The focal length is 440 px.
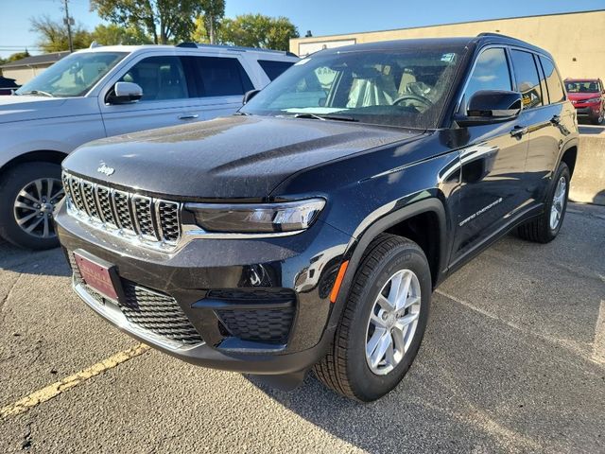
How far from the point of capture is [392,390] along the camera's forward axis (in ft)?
7.69

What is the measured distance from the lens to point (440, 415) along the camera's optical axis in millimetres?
2174

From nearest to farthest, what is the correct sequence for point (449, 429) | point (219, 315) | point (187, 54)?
point (219, 315) → point (449, 429) → point (187, 54)

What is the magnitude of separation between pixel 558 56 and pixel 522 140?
3375 centimetres

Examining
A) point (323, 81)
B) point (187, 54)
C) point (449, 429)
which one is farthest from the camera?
point (187, 54)

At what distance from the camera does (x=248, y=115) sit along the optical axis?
3244 millimetres

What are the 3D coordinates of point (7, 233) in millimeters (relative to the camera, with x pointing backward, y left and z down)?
(-4102, 2741, 57)

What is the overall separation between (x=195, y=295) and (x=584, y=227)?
5260 millimetres

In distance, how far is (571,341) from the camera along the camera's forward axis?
2.85m

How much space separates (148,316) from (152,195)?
549mm

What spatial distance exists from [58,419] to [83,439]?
22cm

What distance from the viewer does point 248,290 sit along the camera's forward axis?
1.70 meters

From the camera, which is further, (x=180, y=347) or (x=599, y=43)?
(x=599, y=43)

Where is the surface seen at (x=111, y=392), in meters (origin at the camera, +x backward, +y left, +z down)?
(-2.33, 1.01, 0.87)

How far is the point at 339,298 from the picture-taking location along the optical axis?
71.8 inches

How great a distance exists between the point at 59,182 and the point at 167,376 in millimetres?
2794

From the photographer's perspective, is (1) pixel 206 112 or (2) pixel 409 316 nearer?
(2) pixel 409 316

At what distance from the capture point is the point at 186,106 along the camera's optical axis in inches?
209

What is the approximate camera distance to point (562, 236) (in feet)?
16.3

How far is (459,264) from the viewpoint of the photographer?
9.32 feet

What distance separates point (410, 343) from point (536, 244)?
2997 millimetres

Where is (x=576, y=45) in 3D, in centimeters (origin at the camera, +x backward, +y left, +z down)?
(-2988, -1849, -1223)

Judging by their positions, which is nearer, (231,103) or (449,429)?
(449,429)
